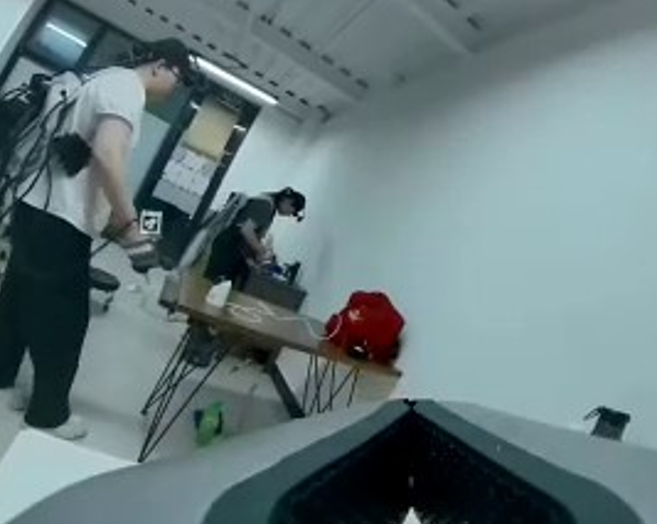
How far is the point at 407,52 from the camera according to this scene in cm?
281.6

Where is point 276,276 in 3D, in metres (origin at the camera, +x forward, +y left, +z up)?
(3.095, 0.424, -0.122)

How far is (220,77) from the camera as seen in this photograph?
3994 millimetres

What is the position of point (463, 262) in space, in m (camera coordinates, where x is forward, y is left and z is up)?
(1.584, -0.599, -0.007)

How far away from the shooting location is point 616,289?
3.020ft

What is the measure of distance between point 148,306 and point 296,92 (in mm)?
2974

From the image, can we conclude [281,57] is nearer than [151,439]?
No

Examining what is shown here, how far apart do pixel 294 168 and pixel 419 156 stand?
261.2cm

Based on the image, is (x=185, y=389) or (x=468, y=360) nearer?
(x=468, y=360)

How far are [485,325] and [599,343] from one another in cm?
46.8

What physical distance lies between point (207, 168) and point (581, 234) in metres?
4.09

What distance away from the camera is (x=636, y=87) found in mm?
1012

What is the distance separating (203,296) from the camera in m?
1.54

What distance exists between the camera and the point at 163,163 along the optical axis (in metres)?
4.34

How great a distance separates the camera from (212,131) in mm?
4250

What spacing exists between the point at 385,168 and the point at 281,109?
2352 millimetres

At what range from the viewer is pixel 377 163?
2835 mm

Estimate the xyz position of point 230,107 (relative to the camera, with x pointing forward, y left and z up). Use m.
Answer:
(4.258, 1.224, 1.819)

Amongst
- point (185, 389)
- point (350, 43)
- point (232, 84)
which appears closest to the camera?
point (185, 389)

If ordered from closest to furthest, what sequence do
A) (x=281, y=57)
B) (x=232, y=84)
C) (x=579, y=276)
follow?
(x=579, y=276), (x=281, y=57), (x=232, y=84)

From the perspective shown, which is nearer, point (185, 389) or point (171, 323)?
point (185, 389)

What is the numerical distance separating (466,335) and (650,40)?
146.5 centimetres

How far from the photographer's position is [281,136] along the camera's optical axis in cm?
451.4
